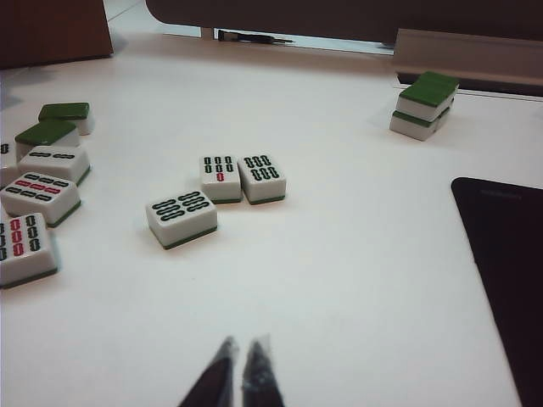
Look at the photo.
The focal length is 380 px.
(1) What depth does the camera see the point at (216, 14) at (m)? Leave out the unit.
Solution: 0.66
(2) From where this photo was taken, how far away is the point at (46, 141) (m)? Leave out the unit.
Solution: 0.35
(3) What distance separates the point at (484, 121) from the camera (m)? Leave out the unit.
Solution: 0.50
(4) farther from camera: the point at (518, 76) than the point at (451, 93)? Reply YES or NO.
Solution: YES
(5) how far away is the point at (365, 314) from the camera in this shot
[m] Leave out the unit.
Solution: 0.25
(6) What's the distance from my viewpoint to the point at (103, 51) (m)? Leave out the unit.
Solution: 0.59
(7) In three-dimensional space, how far apart are the point at (484, 121) and the point at (365, 314) (m)? Leave out the unit.
Solution: 0.37
